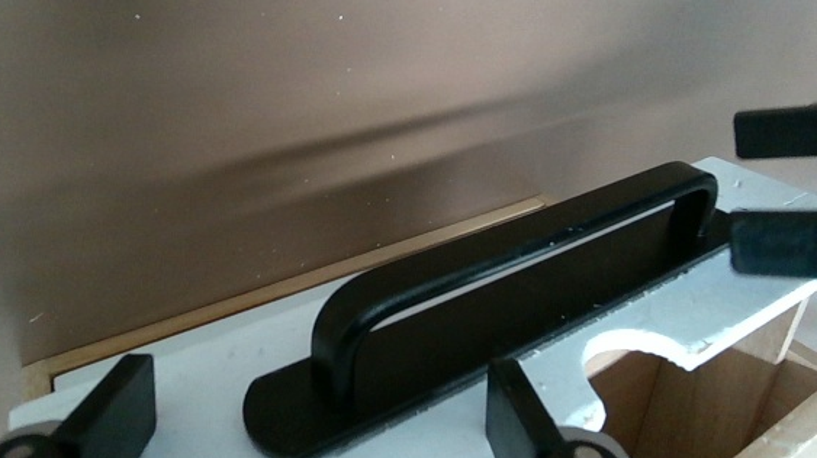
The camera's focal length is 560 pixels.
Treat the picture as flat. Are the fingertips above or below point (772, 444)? above
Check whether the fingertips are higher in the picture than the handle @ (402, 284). no
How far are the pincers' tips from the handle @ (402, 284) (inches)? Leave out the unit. 1.4
